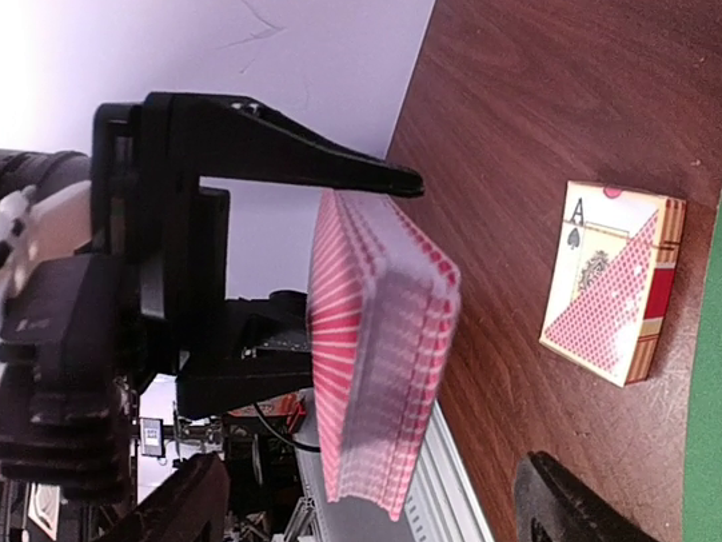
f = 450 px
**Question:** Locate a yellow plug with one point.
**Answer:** no yellow plug in this image

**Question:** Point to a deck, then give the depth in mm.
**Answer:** (377, 351), 82 millimeters

